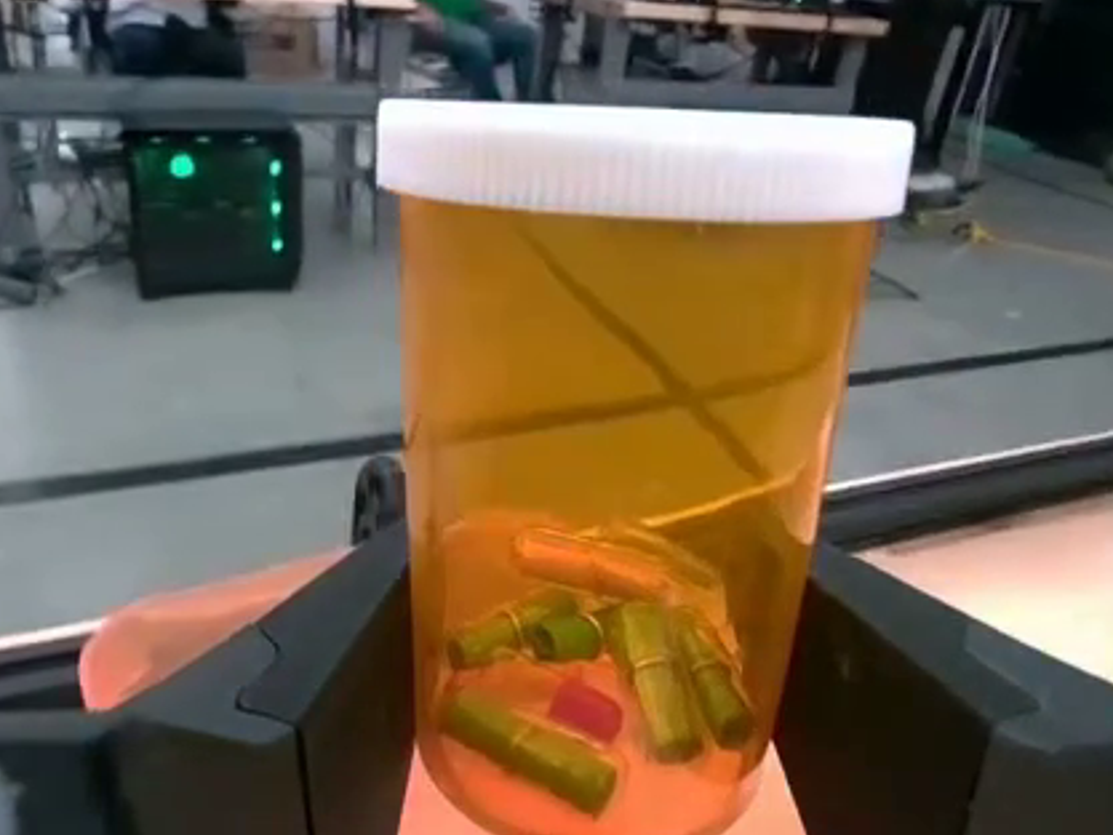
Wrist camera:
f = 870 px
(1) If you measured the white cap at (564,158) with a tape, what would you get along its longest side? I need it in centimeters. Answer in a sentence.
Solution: The maximum extent of the white cap at (564,158) is roughly 4.5 cm.
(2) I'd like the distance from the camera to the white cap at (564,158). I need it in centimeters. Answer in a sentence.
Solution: Along the camera's viewing axis, the white cap at (564,158) is 6.6 cm out.
